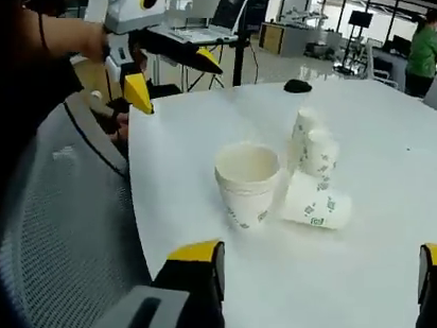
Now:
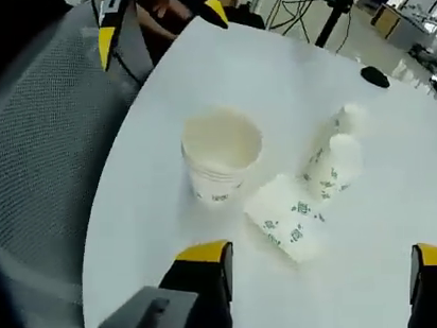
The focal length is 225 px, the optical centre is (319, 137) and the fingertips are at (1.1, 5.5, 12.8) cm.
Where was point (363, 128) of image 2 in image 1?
[321, 123]
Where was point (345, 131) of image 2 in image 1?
[310, 128]
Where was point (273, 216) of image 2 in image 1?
[308, 201]
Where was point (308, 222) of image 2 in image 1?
[333, 192]
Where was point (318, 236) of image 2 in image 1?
[344, 197]
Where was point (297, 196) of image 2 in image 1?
[315, 181]
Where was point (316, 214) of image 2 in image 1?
[333, 186]
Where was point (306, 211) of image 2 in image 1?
[326, 187]
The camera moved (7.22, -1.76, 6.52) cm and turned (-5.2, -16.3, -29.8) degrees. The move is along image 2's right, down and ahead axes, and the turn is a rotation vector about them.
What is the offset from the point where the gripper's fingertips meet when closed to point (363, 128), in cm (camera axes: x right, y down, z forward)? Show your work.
Same point in image 1: (321, 123)
Lens distortion: small
Without the rotation = (321, 123) rotated by (5.2, 16.3, 29.8) degrees = (397, 122)
Disparity in x = 397 − 363 = 34 px
Pixels from centre = 397 − 319 = 78 px
Depth = (focal length × move right − pixels from centre × move ahead) ÷ disparity = (225 × 7.22 − 78 × 6.52) ÷ 34 = (1624.5 − 508.56) ÷ 34 = 1115.94 ÷ 34 = 32.8 cm
Right of the camera ≈ 6.5 cm
Down from the camera ≈ -1.2 cm
From the fingertips = (right, down, depth) − fingertips = (6.5, -1.2, 32.8) − (1.1, 5.5, 12.8) = (5.4, -6.7, 20.0) cm
Would closing now pinch that exact spot? no
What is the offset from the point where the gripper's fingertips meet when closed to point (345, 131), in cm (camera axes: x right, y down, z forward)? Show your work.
Same point in image 1: (310, 128)
Lens distortion: small
Without the rotation = (310, 128) rotated by (5.2, 16.3, 29.8) degrees = (384, 121)
Disparity in x = 384 − 345 = 39 px
Pixels from centre = 384 − 319 = 65 px
Depth = (focal length × move right − pixels from centre × move ahead) ÷ disparity = (225 × 7.22 − 65 × 6.52) ÷ 39 = (1624.5 − 423.8) ÷ 39 = 1200.7 ÷ 39 = 30.8 cm
Right of the camera = (x − centre x) × depth ÷ focal length = (345 − 319) × 30.8 ÷ 225 = 3.6 cm
Down from the camera = (y − centre y) × depth ÷ focal length = (131 − 137) × 30.8 ÷ 225 = -0.8 cm
From the fingertips = (right, down, depth) − fingertips = (3.6, -0.8, 30.8) − (1.1, 5.5, 12.8) = (2.5, -6.3, 18.0) cm
Would closing now pinch that exact spot? no
